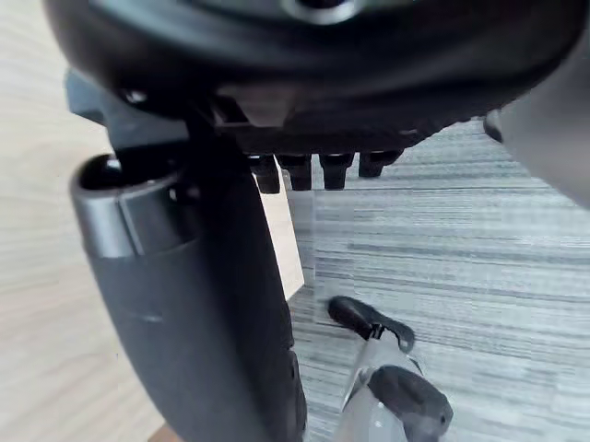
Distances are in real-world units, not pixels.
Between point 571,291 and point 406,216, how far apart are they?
1.017 ft

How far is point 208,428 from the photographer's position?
6.5 centimetres

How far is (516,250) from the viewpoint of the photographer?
0.507 metres

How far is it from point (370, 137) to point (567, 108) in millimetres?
91

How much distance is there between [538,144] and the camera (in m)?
0.126

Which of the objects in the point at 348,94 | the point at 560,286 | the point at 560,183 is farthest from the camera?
the point at 560,286

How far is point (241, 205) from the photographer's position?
61 mm

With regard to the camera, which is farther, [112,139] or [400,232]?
[400,232]

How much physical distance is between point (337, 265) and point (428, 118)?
577 mm

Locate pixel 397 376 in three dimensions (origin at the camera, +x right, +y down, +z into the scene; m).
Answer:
(0.122, 0.194, 0.353)

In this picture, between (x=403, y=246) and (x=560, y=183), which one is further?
(x=403, y=246)

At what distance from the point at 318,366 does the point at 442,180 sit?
502mm

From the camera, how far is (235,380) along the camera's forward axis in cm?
6.4

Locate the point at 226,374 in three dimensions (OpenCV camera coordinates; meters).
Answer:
(-0.016, 0.033, 0.061)

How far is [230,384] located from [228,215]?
3.8 cm

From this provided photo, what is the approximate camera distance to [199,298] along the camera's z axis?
5.5 centimetres

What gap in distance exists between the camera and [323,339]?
26.03 inches

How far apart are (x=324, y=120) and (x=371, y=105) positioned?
0.011 meters

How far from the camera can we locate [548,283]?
0.502 m

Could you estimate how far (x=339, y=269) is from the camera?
2.051ft

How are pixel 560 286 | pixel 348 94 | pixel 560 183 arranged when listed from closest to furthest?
pixel 348 94 < pixel 560 183 < pixel 560 286

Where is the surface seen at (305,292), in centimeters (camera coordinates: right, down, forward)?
(1.1, 16.2, 65.7)

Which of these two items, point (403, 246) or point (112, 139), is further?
point (403, 246)
